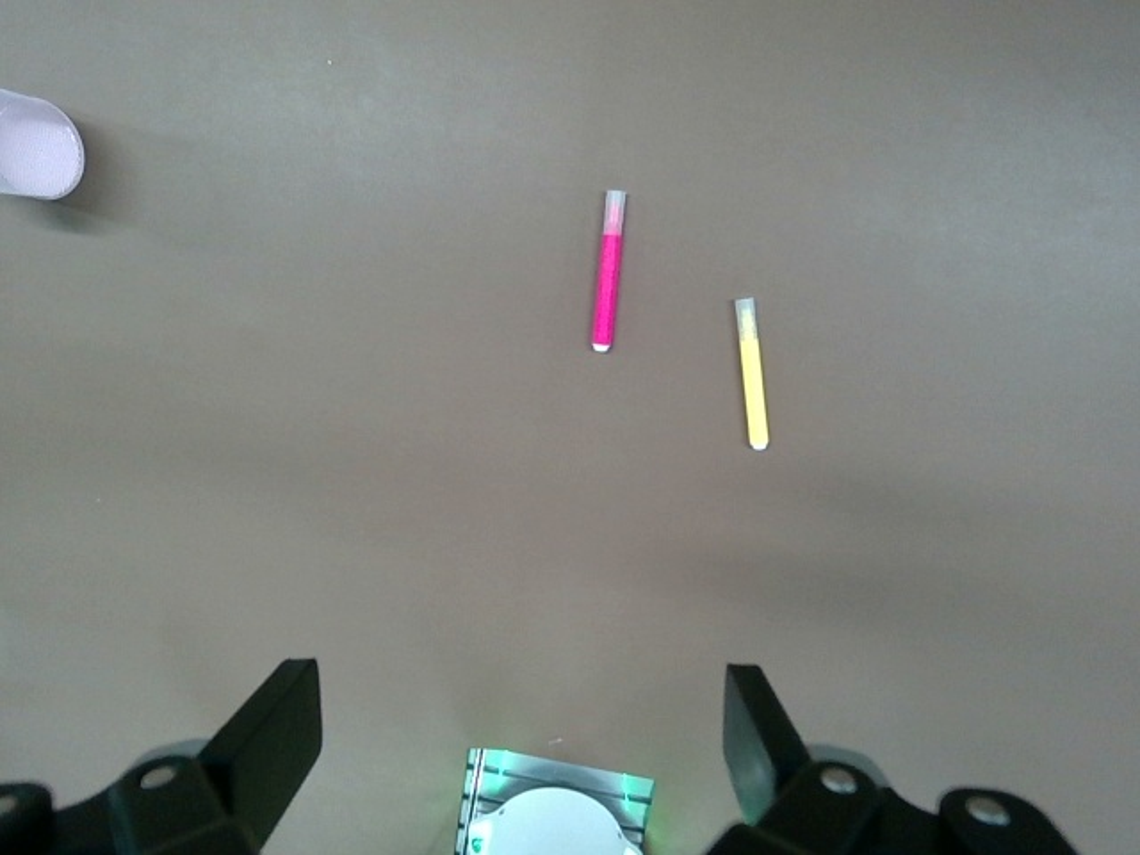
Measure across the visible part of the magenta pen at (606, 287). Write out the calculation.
Actual size ~ 13.3 cm
Edges: (601, 352), (616, 190)
Size in pixels = sqrt((616 - 601)**2 + (352 - 190)**2) = 163 px
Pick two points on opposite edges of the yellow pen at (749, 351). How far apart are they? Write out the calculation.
Actual size ~ 13.3 cm
Edges: (744, 297), (759, 450)
Size in pixels = sqrt((759 - 744)**2 + (450 - 297)**2) = 154 px
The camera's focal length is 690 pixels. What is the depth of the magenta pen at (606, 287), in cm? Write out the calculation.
Distance from the camera = focal length * actual size / size in pixels = 690 * 13.3 / 163 = 56.3 cm
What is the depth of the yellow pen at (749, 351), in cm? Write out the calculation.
Distance from the camera = focal length * actual size / size in pixels = 690 * 13.3 / 154 = 59.6 cm
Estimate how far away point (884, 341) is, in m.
0.587
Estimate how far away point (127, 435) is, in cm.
65.4
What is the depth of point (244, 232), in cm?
60.0
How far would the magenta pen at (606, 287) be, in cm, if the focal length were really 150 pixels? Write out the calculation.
Distance from the camera = focal length * actual size / size in pixels = 150 * 13.3 / 163 = 12.2 cm
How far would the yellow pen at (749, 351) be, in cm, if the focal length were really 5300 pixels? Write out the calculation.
Distance from the camera = focal length * actual size / size in pixels = 5300 * 13.3 / 154 = 457.7 cm
